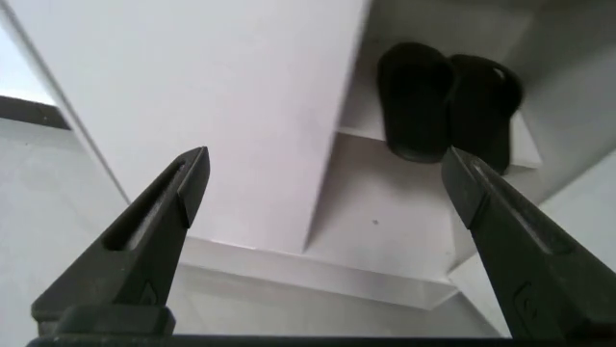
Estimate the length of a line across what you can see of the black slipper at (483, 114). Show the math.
Actual size ≈ 7.0 cm
Endpoints: (449, 113), (512, 115)
Size in the image = √((512 - 449)² + (115 - 113)²) = 63 px
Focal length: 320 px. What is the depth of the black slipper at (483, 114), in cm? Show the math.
Depth = focal length × actual size / size in the image = 320 × 7.0 / 63 = 35.6 cm
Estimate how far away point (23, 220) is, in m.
0.620
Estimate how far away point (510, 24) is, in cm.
39.0
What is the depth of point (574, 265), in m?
0.072
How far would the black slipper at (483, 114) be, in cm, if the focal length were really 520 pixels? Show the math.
Depth = focal length × actual size / size in the image = 520 × 7.0 / 63 = 57.8 cm
